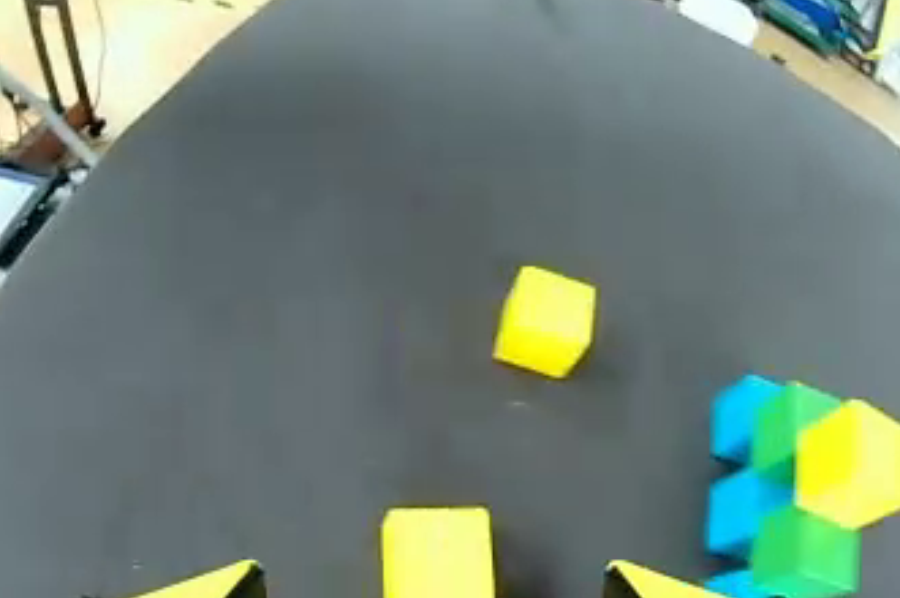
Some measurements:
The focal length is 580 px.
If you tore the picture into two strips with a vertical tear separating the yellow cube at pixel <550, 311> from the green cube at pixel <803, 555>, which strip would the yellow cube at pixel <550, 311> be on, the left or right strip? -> left
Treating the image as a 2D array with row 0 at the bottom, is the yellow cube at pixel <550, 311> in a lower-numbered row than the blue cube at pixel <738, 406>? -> no
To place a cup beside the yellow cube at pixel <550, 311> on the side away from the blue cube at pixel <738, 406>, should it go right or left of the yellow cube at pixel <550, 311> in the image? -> left
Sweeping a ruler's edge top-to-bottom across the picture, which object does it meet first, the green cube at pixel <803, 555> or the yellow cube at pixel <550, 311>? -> the yellow cube
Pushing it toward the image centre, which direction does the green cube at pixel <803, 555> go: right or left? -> left
